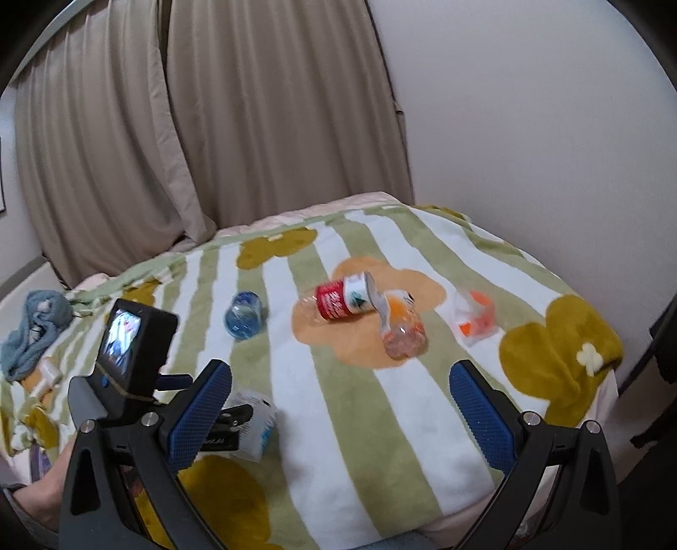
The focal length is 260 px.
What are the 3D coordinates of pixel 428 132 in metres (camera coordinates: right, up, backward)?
(0.354, 0.610, -0.851)

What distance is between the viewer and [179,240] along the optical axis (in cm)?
100.4

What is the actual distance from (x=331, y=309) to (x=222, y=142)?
3.243ft

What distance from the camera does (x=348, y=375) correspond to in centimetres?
32.9

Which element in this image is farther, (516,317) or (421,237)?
(421,237)

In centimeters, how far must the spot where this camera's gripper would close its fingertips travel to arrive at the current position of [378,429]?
18.0

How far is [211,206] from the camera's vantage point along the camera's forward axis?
1059mm

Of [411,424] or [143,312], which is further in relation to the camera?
[411,424]

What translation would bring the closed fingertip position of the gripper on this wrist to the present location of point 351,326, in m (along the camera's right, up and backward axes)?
(0.020, -0.026, -0.280)

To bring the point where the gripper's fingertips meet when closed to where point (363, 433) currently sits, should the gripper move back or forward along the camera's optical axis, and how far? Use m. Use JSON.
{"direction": "forward", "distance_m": 0.127}

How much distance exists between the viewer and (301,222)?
3.026 feet

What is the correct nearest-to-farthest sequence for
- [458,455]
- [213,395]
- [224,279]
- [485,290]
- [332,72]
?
[213,395]
[458,455]
[485,290]
[224,279]
[332,72]

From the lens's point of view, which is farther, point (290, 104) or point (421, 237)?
point (290, 104)

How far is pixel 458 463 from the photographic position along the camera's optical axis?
20.0 cm

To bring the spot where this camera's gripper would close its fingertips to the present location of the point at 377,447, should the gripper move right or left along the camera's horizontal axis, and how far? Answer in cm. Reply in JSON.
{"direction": "right", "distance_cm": 4.0}

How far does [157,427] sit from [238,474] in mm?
246

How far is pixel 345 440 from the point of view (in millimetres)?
252

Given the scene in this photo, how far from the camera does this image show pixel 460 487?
0.584 feet

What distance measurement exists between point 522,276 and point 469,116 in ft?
1.845

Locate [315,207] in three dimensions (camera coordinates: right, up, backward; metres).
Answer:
(-0.097, 0.340, -1.073)

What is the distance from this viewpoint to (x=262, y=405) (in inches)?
10.63

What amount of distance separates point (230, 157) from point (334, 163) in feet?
1.554

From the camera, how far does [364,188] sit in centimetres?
119.4

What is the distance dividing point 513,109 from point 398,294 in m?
0.595

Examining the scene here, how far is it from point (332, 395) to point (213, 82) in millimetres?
1270

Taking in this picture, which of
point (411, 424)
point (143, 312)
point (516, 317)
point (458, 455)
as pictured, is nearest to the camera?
point (143, 312)

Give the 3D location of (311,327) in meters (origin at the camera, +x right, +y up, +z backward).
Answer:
(-0.045, -0.068, -0.438)
